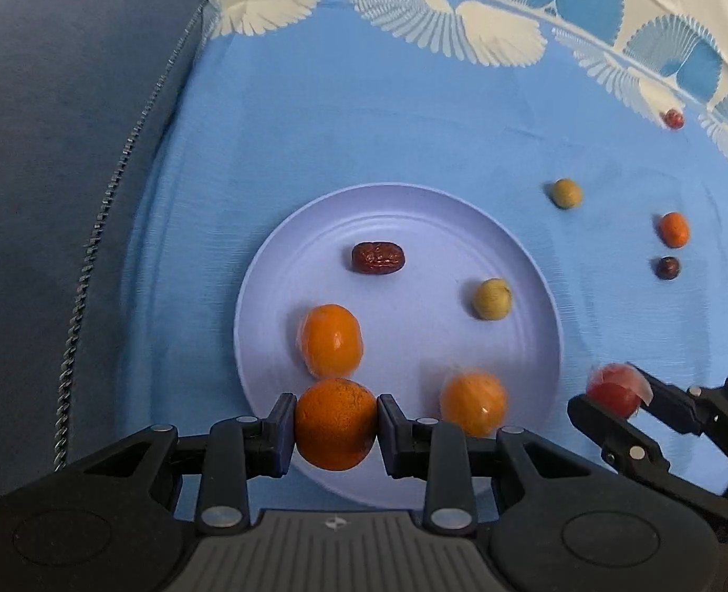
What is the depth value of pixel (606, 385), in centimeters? 16 cm.
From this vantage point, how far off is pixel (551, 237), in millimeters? 293 mm.
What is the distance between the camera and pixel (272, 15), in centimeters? 36 cm.
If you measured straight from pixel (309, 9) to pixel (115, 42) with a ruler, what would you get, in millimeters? 280 mm.
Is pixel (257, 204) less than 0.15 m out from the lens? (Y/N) N.
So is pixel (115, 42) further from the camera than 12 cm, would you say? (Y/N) Y.
